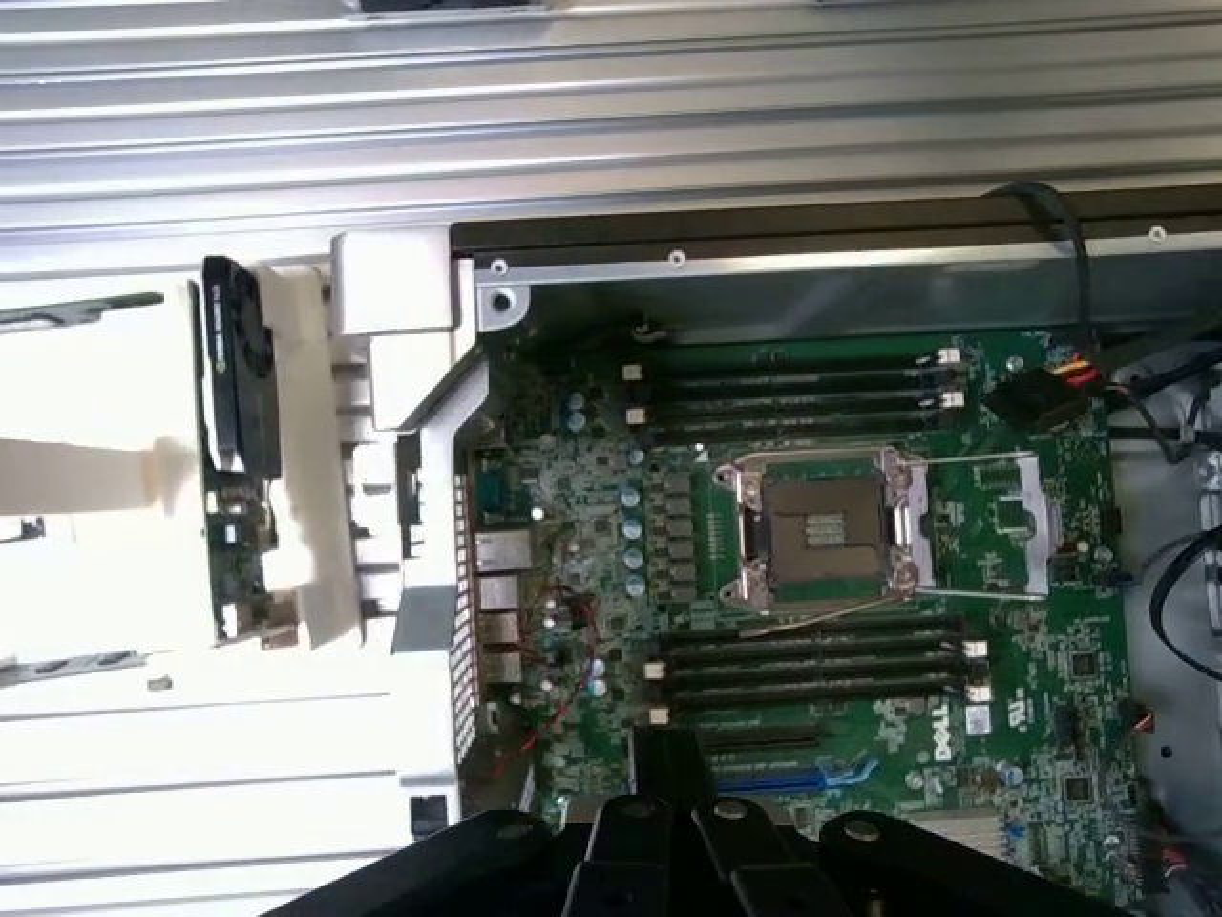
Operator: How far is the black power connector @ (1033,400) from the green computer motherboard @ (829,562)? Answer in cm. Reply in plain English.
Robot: Roughly 14.9 centimetres.
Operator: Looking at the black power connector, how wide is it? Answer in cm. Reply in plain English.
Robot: Close to 2.2 centimetres.
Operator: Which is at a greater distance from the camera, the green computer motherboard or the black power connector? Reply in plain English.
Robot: The green computer motherboard is the farther one.
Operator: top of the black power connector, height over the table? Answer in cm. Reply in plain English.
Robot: It reaches 15.3 centimetres.
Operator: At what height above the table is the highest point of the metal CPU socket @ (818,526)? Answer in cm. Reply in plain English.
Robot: It reaches 1.7 centimetres.
